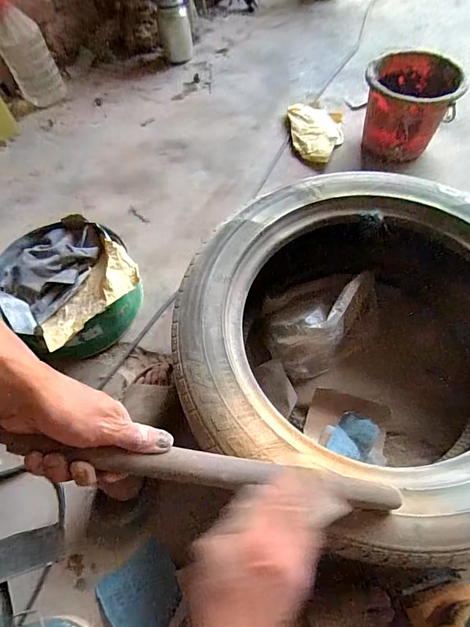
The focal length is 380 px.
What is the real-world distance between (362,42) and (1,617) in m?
1.53

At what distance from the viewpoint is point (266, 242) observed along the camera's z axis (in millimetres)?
612

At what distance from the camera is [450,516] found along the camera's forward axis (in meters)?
0.39

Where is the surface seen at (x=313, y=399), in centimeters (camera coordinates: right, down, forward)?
(14.0, 15.6, 66.7)

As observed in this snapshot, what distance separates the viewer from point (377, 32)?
124.3cm

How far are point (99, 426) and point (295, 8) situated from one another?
5.037ft

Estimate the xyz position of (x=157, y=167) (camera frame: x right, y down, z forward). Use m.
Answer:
(-0.198, -0.371, 0.994)

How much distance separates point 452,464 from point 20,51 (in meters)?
1.41

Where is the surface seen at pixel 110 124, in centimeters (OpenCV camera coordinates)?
(-35.3, -53.4, 110.7)

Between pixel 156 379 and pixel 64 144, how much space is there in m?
0.79

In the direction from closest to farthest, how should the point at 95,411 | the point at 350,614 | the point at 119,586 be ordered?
the point at 95,411 → the point at 350,614 → the point at 119,586

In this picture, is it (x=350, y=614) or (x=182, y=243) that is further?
(x=182, y=243)

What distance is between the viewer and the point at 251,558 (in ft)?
0.95

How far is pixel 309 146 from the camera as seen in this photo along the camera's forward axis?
0.98 metres

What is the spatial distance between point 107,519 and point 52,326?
0.34 meters

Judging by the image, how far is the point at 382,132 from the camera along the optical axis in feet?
3.01

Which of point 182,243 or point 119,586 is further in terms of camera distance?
point 182,243

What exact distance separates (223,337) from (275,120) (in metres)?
0.80

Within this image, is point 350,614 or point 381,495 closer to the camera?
point 381,495

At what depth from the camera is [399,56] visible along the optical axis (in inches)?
35.41

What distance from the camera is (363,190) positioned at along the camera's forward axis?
2.090 feet

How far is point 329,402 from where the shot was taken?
25.98 inches

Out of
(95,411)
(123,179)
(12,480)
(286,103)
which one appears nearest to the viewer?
(95,411)
